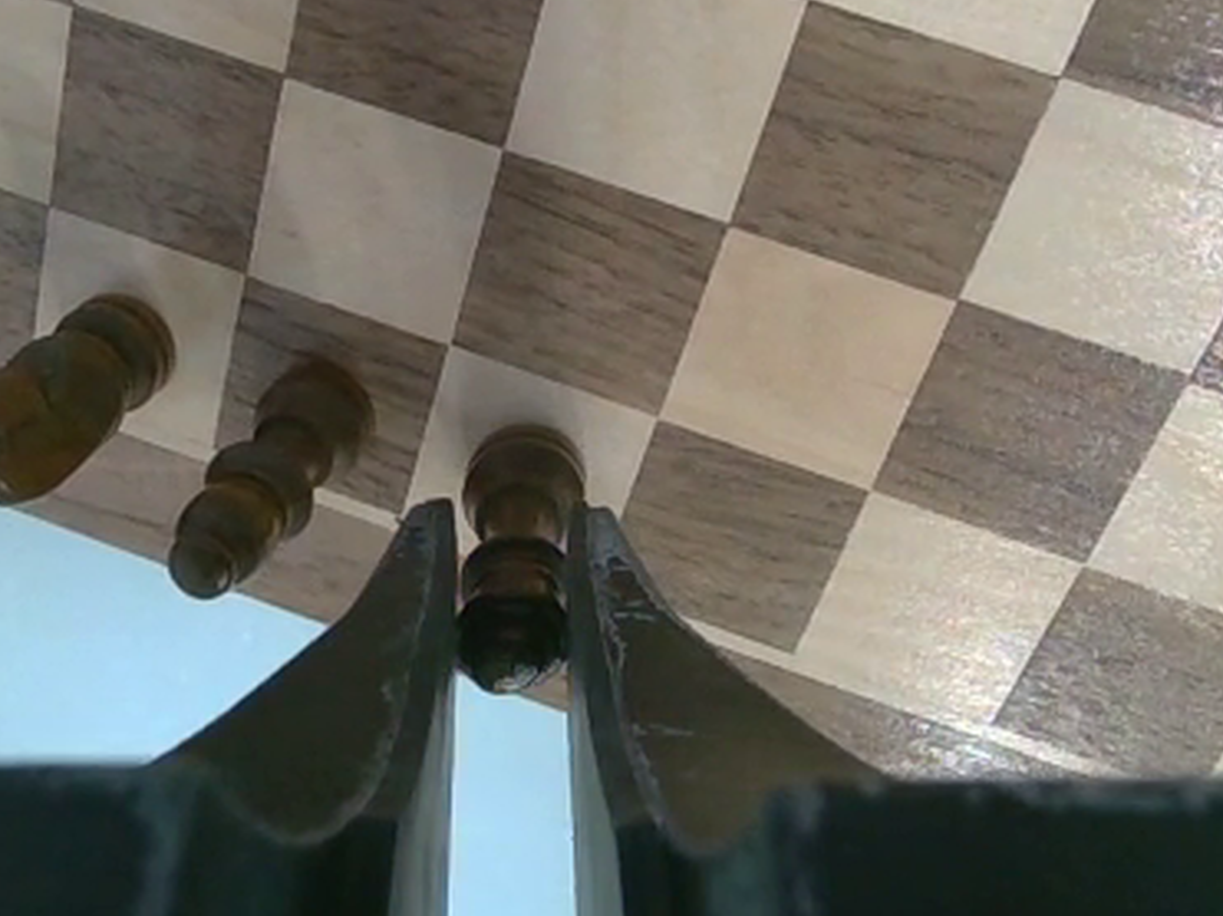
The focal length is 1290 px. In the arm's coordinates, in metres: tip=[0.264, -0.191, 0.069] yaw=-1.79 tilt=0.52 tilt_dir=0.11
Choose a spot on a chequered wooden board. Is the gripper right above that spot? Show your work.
Chequered wooden board: pixel (1007, 209)
Where the gripper would land: (561, 393)
Gap right in the picture ≈ 0.056 m
Gap up in the picture ≈ 0.029 m
Picture right, in the arm's axes = (cos(yaw), sin(yaw)) = (cos(-1.79), sin(-1.79)) = (-0.217, -0.976)
Picture up, in the arm's axes = (-sin(yaw), cos(yaw)) = (0.976, -0.217)
Move = gap right × picture right + gap up × picture up = 0.056 × (-0.217, -0.976) + 0.029 × (0.976, -0.217) = (0.016, -0.061) m
Target = tip + move = (0.264, -0.191) + (0.016, -0.061) = (0.280, -0.252) m
Length of the move = √(0.016² + (-0.061)²) = 0.063 m
Lined up (within 0.02 m)? 0.063 ≥ 0.02, so no
